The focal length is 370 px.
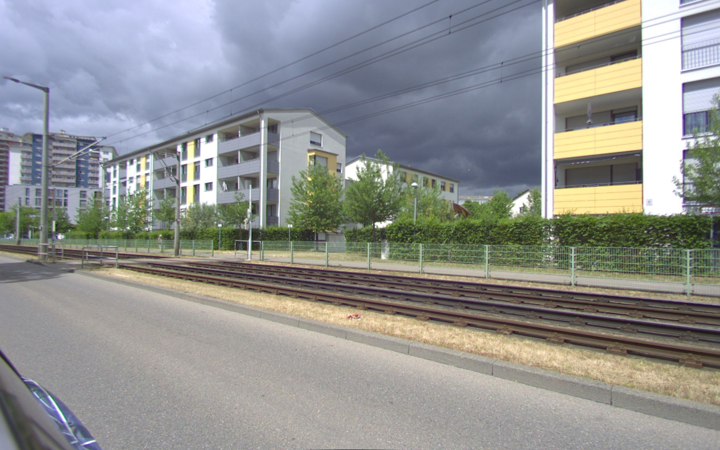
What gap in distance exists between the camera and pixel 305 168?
40849 millimetres

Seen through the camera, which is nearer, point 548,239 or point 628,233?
point 628,233

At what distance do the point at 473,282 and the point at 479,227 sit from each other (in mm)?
7389

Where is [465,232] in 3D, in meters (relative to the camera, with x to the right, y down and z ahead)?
(5.45, 0.44, 18.41)

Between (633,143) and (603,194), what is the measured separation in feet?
8.00

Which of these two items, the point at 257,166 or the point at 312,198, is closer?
the point at 312,198

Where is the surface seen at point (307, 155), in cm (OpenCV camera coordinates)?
(-517, -733, 4110)

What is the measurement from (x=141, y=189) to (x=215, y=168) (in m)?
13.0

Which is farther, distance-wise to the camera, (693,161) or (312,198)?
(312,198)

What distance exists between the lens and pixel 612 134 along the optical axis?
56.0ft

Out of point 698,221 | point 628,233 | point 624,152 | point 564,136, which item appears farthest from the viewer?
point 564,136

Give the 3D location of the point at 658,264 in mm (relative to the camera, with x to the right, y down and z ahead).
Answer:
(10945, 1425, 13479)

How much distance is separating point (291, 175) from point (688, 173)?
104 feet

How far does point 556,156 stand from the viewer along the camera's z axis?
18590 millimetres

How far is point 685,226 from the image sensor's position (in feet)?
42.2

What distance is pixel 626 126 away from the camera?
16.7 m

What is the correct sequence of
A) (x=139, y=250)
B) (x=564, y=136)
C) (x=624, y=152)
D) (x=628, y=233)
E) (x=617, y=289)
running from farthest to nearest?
(x=139, y=250) > (x=564, y=136) > (x=624, y=152) > (x=628, y=233) > (x=617, y=289)

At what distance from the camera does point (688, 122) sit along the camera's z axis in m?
15.5

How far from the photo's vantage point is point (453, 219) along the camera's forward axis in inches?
811

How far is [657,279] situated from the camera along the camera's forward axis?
37.8 ft

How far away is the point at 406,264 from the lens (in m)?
17.8

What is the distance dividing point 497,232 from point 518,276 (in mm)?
5005

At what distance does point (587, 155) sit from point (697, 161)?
13.0 feet
